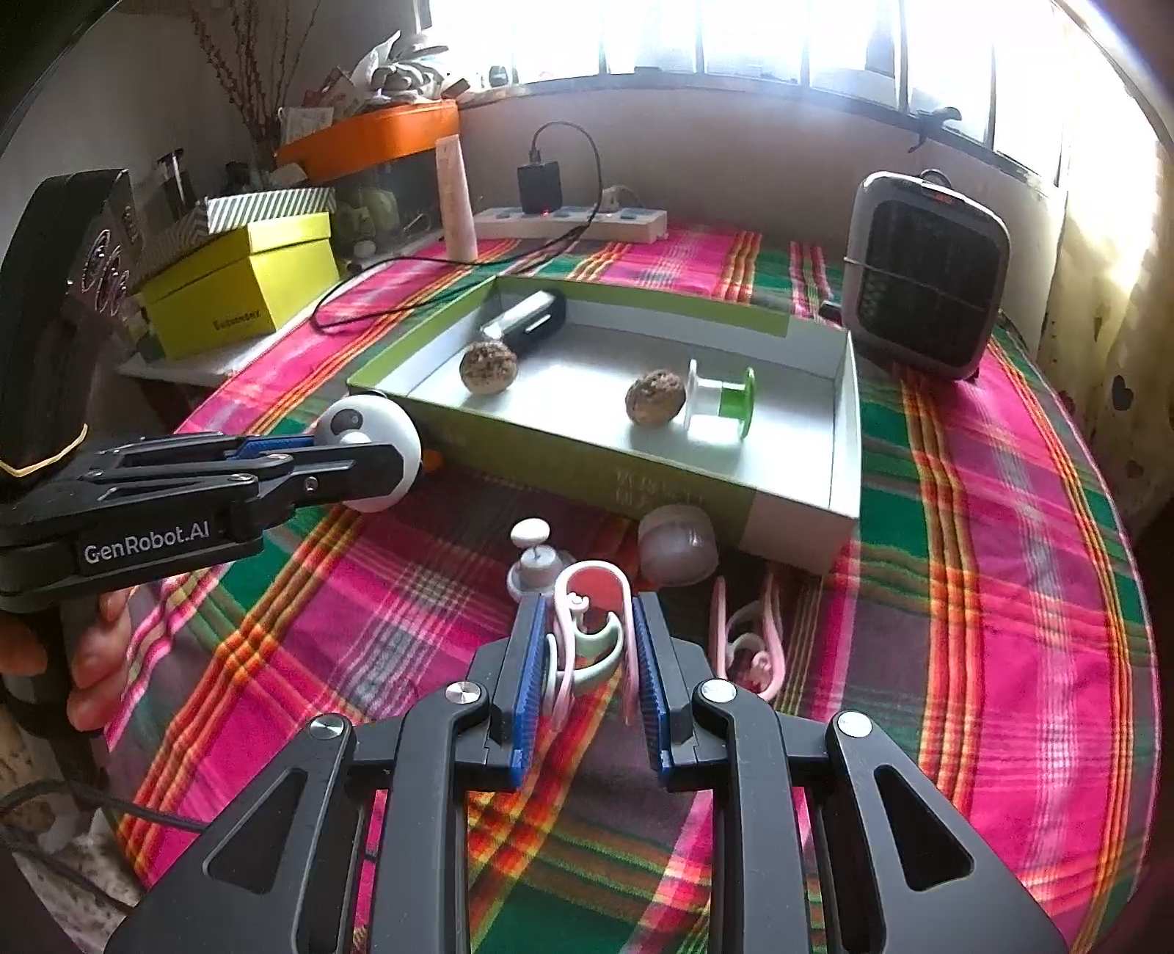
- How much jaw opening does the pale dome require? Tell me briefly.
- Close to 0.027 meters.
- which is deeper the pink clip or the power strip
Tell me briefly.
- The power strip, it's more distant.
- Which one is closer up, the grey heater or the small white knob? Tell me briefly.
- Closer: the small white knob
